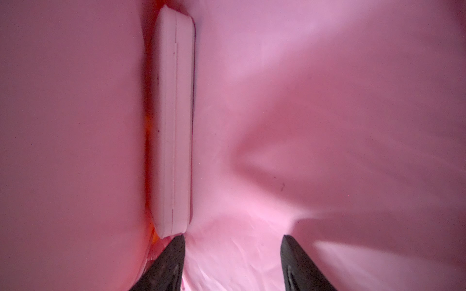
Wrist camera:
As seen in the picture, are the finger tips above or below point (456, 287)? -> The finger tips appear above point (456, 287) in the picture.
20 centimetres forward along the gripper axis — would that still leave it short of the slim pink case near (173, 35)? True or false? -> false
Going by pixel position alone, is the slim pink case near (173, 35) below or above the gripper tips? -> The slim pink case near (173, 35) appears above the gripper tips in the image.
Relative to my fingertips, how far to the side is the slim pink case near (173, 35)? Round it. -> Roughly 4 centimetres to the left for the slim pink case near (173, 35).
